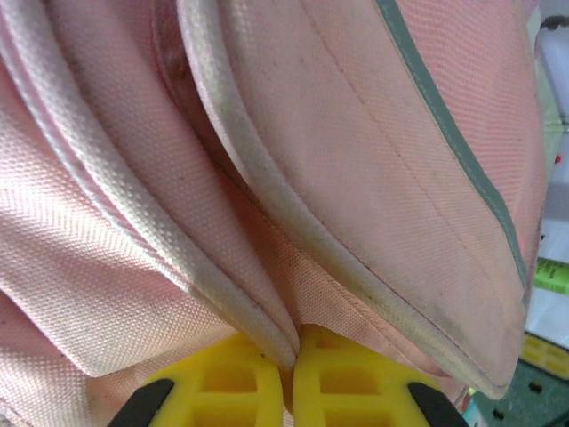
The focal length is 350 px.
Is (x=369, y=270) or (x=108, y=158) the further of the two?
(x=369, y=270)

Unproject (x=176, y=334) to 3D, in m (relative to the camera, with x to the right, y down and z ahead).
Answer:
(-0.027, 0.030, 0.088)

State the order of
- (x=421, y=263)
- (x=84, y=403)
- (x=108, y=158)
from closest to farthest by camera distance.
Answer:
(x=108, y=158) < (x=84, y=403) < (x=421, y=263)

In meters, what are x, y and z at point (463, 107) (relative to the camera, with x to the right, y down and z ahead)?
(0.068, -0.040, 0.131)

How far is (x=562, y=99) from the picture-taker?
2.139 ft

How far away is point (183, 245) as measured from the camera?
0.069 meters

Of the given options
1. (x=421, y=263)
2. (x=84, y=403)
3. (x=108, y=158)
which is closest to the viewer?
(x=108, y=158)

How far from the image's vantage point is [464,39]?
0.413 ft

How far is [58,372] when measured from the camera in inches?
3.30

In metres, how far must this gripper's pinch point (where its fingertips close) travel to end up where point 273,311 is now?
0.018

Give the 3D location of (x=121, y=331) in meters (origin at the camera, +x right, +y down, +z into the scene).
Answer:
(-0.039, 0.028, 0.083)

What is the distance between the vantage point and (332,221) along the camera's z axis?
8.9cm

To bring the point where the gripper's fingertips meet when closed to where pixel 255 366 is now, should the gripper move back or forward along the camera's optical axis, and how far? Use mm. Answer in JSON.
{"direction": "back", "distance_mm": 26}

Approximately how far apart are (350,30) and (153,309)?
0.284ft

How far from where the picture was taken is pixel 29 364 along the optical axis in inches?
3.19

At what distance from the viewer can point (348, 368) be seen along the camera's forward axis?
70 millimetres

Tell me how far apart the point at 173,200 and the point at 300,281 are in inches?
1.77

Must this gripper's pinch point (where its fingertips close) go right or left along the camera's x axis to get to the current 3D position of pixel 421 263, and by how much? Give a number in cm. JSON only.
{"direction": "right", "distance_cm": 4.4}

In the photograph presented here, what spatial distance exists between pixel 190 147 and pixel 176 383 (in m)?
0.045

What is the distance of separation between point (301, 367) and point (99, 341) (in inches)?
1.96

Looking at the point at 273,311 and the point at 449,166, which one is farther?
the point at 449,166

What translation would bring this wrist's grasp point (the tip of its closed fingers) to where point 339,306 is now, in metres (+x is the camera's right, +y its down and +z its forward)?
(0.016, -0.002, 0.011)

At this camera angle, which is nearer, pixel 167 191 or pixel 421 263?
pixel 167 191

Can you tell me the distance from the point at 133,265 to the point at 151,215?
0.068ft

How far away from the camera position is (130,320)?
3.28 inches

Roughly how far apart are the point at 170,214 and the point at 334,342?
0.152 feet

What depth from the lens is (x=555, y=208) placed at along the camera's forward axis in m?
0.715
